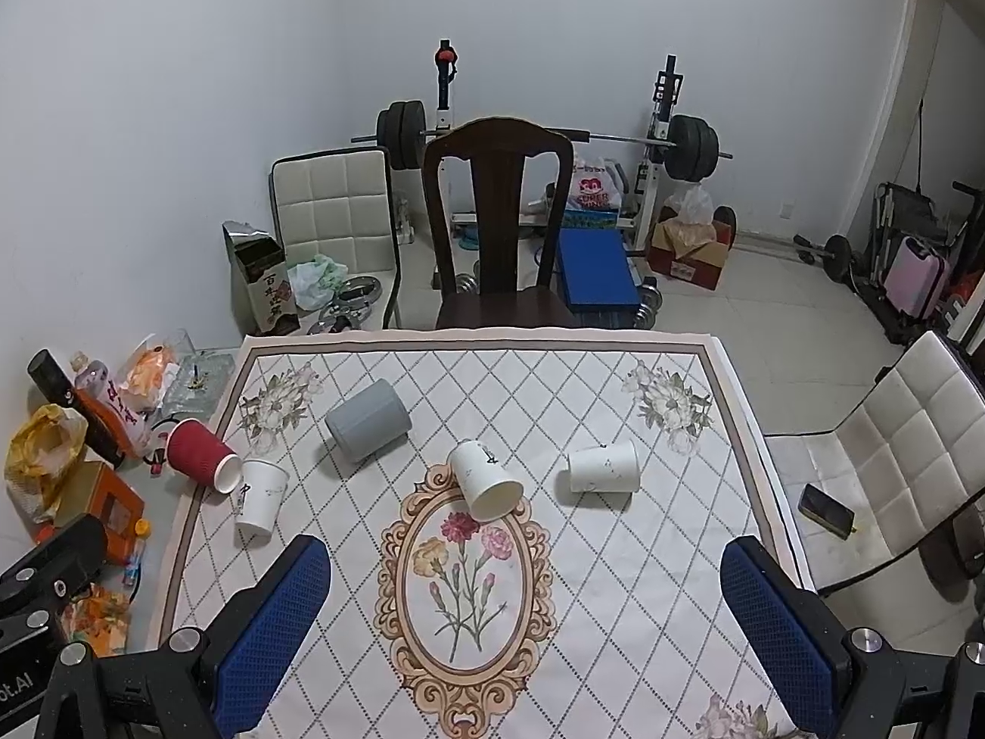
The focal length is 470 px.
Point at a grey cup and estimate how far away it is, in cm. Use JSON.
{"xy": [367, 422], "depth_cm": 59.0}
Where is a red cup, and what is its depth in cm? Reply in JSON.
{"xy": [198, 453], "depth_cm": 54.0}
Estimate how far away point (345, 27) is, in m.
1.463
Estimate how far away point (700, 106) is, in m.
1.885
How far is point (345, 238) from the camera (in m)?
1.360
